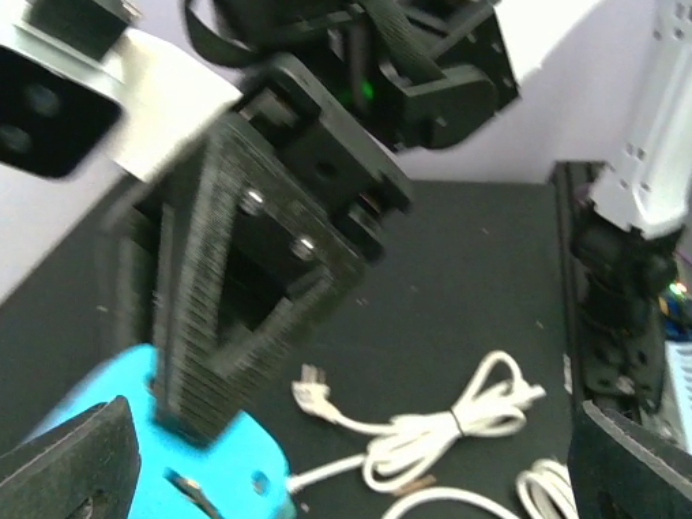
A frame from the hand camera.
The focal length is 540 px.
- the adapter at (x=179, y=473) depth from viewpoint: 11.6 centimeters.
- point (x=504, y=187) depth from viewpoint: 77.2 centimeters.
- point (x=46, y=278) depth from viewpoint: 74.4 centimeters.
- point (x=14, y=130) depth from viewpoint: 14.9 centimeters.
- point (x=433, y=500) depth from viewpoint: 45.3 centimeters.
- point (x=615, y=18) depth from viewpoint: 66.1 centimeters.
